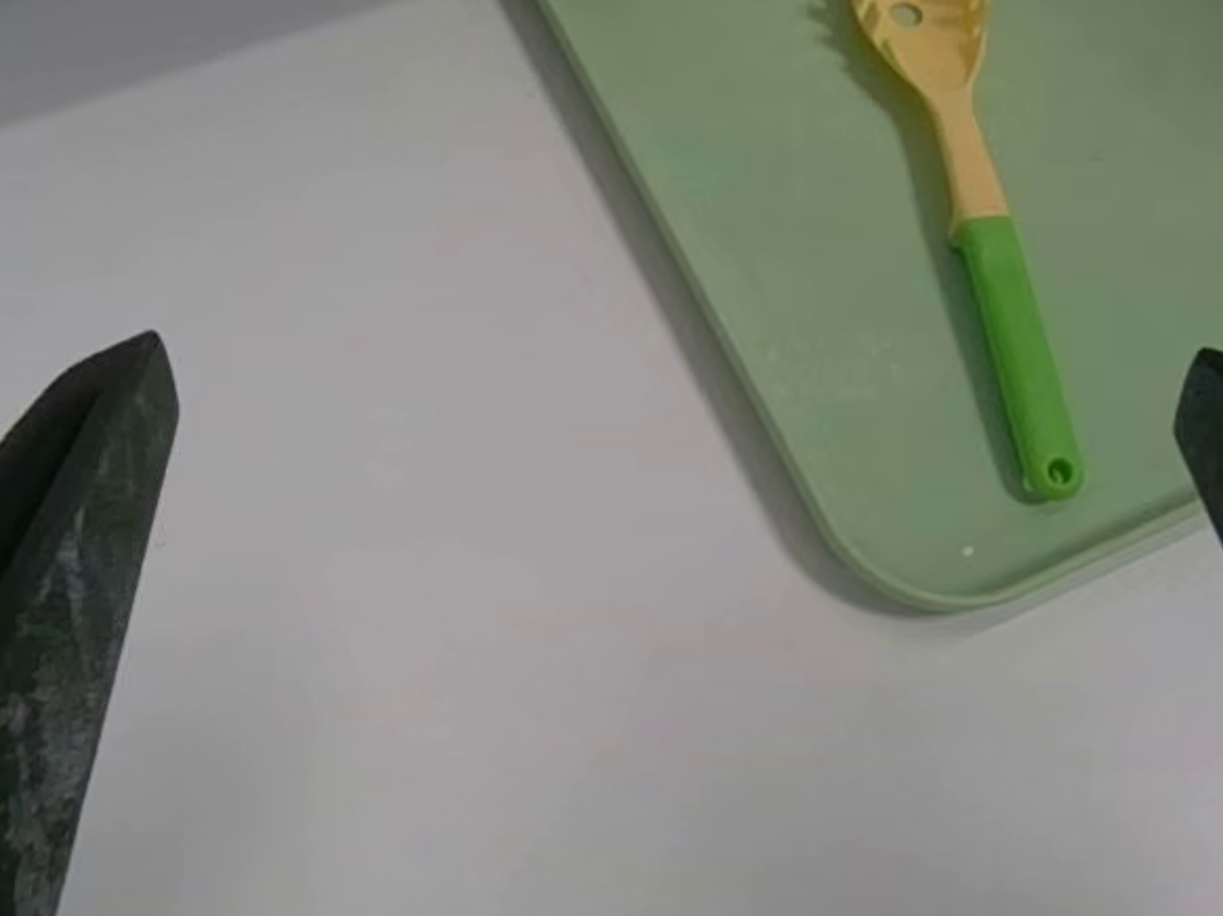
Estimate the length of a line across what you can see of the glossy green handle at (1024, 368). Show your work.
Real span ≈ 7.5 cm
Edge pixels: (981, 218), (1062, 497)
Span in pixels = √((1062 - 981)² + (497 - 218)²) = 291 px
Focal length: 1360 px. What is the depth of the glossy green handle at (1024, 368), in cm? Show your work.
Distance from the camera = focal length × real span / span in pixels = 1360 × 7.5 / 291 = 35.1 cm
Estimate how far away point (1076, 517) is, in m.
0.337
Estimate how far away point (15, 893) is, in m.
0.088
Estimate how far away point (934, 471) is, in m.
0.339
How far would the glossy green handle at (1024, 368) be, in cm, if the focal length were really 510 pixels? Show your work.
Distance from the camera = focal length × real span / span in pixels = 510 × 7.5 / 291 = 13.1 cm
